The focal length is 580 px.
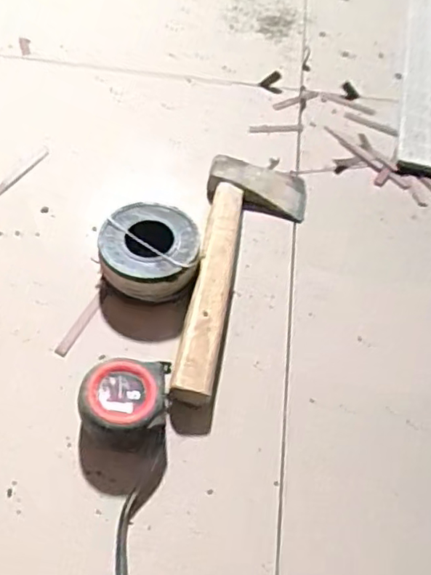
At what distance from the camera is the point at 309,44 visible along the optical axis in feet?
2.232

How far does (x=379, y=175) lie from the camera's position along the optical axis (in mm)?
591

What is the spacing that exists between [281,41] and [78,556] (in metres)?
0.620

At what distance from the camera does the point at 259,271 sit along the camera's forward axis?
1.666ft

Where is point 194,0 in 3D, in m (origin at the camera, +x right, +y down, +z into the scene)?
(-0.028, -0.363, 0.762)

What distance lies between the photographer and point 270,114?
0.629 m

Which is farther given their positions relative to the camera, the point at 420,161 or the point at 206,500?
the point at 420,161

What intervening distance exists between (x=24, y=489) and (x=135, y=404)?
0.097 meters

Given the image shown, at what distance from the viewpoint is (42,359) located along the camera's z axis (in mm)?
454

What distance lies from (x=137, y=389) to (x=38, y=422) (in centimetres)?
8.4

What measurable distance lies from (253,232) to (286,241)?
0.102 feet

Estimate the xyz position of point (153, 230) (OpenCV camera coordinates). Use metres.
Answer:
(-0.051, -0.047, 0.484)

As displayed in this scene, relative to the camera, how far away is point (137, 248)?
1.558ft

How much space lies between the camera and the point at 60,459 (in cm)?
40.4

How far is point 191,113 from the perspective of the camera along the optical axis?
66.6 centimetres

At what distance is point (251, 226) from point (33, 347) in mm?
221

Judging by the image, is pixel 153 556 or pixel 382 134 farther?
pixel 382 134

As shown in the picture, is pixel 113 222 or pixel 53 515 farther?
pixel 113 222

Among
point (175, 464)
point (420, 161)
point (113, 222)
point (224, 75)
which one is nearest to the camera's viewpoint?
point (175, 464)

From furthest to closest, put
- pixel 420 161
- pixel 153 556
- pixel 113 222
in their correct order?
1. pixel 420 161
2. pixel 113 222
3. pixel 153 556

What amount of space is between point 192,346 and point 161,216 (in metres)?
0.120

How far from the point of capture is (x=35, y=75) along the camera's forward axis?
2.237ft

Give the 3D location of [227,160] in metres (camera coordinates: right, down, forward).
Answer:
(0.010, -0.120, 0.564)
